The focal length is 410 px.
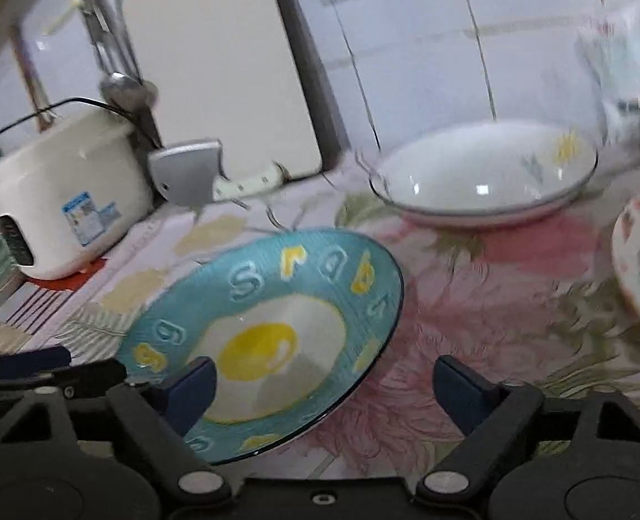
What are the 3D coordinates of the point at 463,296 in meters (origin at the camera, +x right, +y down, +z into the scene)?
(0.091, 0.023, 0.251)

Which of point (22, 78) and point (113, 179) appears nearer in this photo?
point (113, 179)

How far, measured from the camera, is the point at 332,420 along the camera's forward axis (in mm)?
206

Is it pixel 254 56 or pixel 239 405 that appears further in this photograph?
pixel 254 56

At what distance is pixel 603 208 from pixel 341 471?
272 mm

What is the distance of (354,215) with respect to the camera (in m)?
0.400

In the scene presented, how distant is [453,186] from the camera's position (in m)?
0.383

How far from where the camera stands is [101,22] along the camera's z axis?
548 mm

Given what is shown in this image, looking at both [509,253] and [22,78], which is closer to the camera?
[509,253]

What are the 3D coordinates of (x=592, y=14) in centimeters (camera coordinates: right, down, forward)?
(28.7, -26.3, 31.3)

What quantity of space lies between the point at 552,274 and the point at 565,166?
14.7 cm

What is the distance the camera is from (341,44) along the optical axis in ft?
1.515

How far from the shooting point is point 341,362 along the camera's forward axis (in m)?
0.230

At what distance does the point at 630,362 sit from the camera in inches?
6.34

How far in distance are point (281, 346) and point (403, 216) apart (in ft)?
0.561

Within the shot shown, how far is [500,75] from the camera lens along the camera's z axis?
15.95 inches

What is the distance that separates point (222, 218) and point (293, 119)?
151mm

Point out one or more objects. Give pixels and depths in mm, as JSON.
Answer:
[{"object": "white plate", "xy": [484, 171], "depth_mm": 388}]
